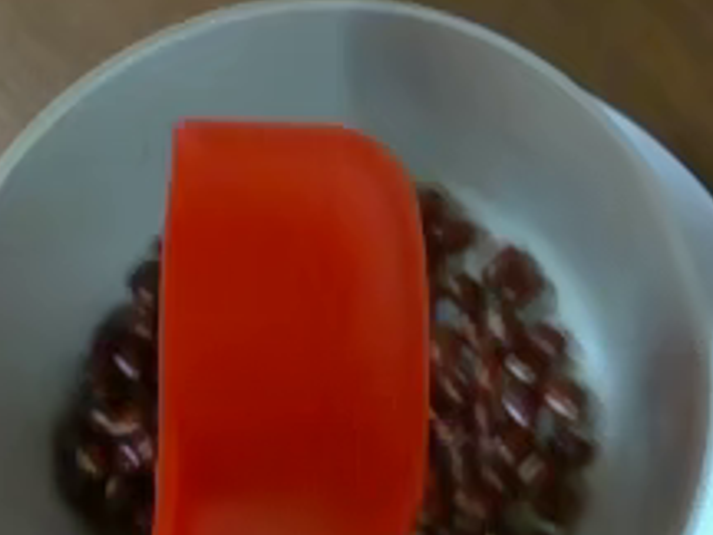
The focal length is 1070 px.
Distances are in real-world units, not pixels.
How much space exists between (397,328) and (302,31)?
0.074m

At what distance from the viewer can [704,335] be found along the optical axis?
0.147m

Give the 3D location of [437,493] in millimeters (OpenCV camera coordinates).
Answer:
(13, 39, 187)

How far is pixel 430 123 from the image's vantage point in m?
0.190

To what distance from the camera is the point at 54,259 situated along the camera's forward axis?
189 mm

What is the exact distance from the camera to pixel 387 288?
0.120 metres

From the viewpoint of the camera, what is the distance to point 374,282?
0.120 meters

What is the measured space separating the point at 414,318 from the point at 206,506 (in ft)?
0.102

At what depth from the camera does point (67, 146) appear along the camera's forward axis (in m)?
0.181

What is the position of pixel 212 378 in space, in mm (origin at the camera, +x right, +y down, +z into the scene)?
(-15, 12, 112)

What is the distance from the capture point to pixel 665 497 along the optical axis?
15.6 cm

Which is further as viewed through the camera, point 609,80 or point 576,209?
point 609,80

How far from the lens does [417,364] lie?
0.399 ft

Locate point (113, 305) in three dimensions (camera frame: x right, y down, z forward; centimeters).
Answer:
(-4.7, 0.7, 20.2)

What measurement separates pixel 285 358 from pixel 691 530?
0.060 metres

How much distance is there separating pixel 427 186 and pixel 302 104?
0.096 ft

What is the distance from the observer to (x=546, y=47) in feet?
0.847

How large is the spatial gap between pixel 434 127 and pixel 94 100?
59 millimetres

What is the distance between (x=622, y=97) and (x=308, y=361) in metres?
0.157
